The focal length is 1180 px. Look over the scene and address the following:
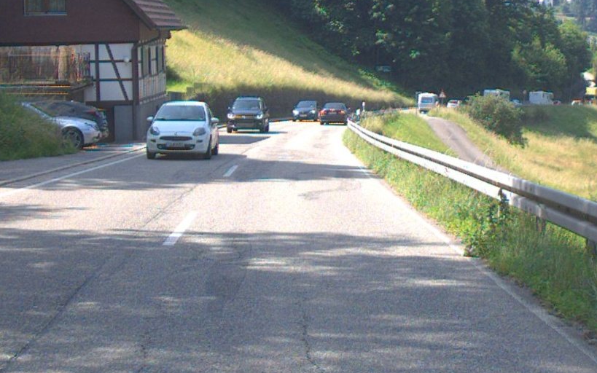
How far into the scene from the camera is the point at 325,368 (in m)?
7.07

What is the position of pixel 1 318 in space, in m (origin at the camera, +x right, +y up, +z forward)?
(-2.12, -0.90, 8.53)

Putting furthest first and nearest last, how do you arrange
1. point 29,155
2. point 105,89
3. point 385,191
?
point 105,89
point 29,155
point 385,191

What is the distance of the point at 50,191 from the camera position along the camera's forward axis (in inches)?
787

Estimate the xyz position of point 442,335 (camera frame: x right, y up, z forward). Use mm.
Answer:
(995, -975, 8153)

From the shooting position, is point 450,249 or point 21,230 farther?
point 21,230

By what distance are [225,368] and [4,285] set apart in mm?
3644

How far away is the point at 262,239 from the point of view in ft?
44.8

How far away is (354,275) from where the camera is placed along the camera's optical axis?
10.7 m

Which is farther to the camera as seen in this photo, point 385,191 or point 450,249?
point 385,191

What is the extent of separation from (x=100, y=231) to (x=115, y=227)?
1.04 ft

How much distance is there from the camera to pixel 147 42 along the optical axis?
43031 millimetres

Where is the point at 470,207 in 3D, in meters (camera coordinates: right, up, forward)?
(2.24, -0.26, 15.28)

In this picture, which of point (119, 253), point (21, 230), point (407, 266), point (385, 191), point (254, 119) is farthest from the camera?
point (254, 119)

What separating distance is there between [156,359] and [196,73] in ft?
221

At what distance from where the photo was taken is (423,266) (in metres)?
11.5

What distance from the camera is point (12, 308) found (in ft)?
29.2

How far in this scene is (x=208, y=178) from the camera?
23.7 metres

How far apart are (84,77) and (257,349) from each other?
35727mm

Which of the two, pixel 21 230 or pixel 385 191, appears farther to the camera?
pixel 385 191

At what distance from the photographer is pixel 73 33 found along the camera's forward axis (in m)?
43.1

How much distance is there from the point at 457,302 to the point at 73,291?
3136 millimetres

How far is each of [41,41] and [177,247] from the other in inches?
1261
